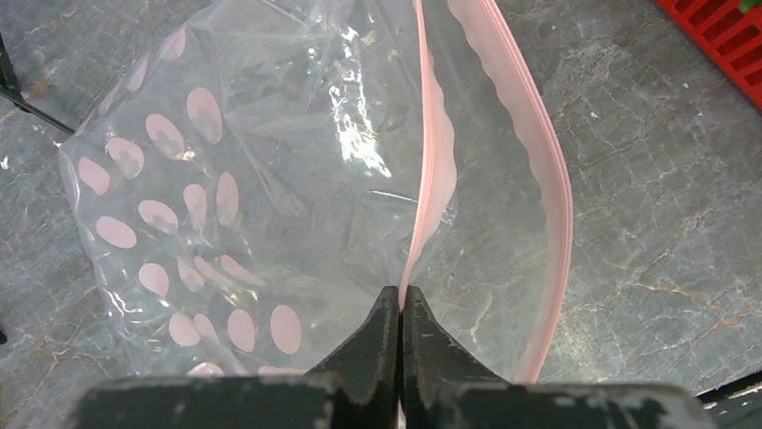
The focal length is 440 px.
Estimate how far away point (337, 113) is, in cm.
35.1
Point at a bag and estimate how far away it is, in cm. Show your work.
Position in the image: (313, 160)
Opposite edges: (66, 190), (568, 190)
Size in pixels = 568 - 66 = 502 px
True size ≈ 39.7 cm
Depth = focal length * true size / size in pixels = 440 * 39.7 / 502 = 34.8 cm
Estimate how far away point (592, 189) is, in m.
0.33
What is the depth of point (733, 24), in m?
0.28
